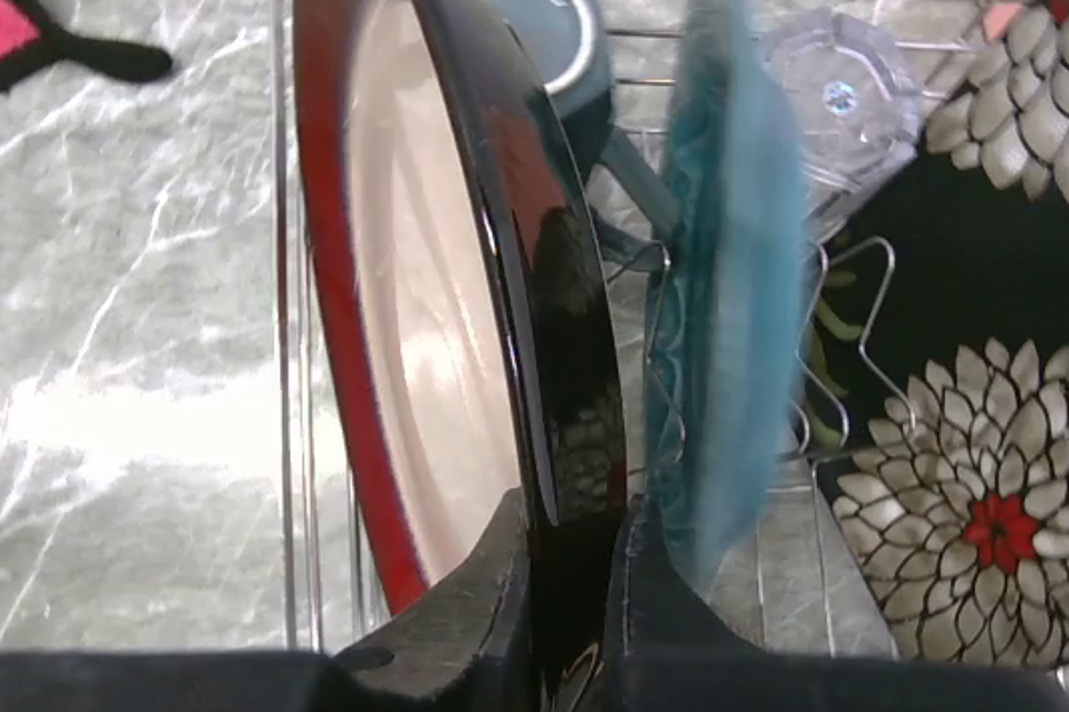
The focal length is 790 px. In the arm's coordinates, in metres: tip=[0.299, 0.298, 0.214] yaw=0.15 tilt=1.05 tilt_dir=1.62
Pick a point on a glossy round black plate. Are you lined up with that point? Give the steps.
Glossy round black plate: at (551, 323)
Spot straight below the gripper: (517, 536)
Offset right in the image ~ -0.009 m (measured in the arm's xy plane; from this camera angle, the point appears right of the landing spot)
Offset up in the image ~ 0.027 m
Image right, in the arm's axes = (cos(yaw), sin(yaw)) = (cos(0.15), sin(0.15)) = (0.989, 0.149)
Image up, in the arm's axes = (-sin(yaw), cos(yaw)) = (-0.149, 0.989)
Move = offset right * image right + offset up * image up = -0.009 * (0.989, 0.149) + 0.027 * (-0.149, 0.989) = (-0.013, 0.025) m
Goal = tip + move = (0.299, 0.298) + (-0.013, 0.025) = (0.286, 0.323) m
Distance to move = sqrt((-0.013)**2 + 0.025**2) = 0.028 m
Lined up (within 0.02 m)? 0.028 >= 0.02, so no
